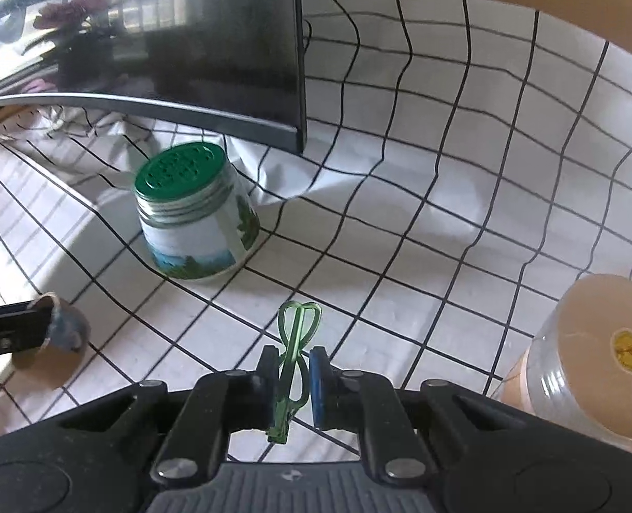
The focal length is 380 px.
### Identify whichever of the point at 515,202 and the point at 240,53 lies farther from the camera. Reply in plain English.
Between the point at 515,202 and the point at 240,53, the more distant from the lens is the point at 515,202.

### Distance from camera to the point at 1,183: does it exceed 300 millimeters?
yes

### How far does the camera sit from the point at 144,92? Reply in plain English.
The point at 144,92 is at a depth of 277 millimeters.

### How far away does the point at 238,190 sit from the point where this was shot? Reply in plain English.
The distance between the lens and the point at 238,190 is 253 millimeters.

### The point at 341,123: less than 200 millimeters from camera?
no

### Give the depth of the point at 182,296 relative to the camera. Reply in plain English.
The depth of the point at 182,296 is 271 millimeters.

### How far does the point at 182,296 sit from the point at 341,123? Reply in plain English.
The real-world distance between the point at 341,123 and the point at 182,296 is approximately 188 millimeters.

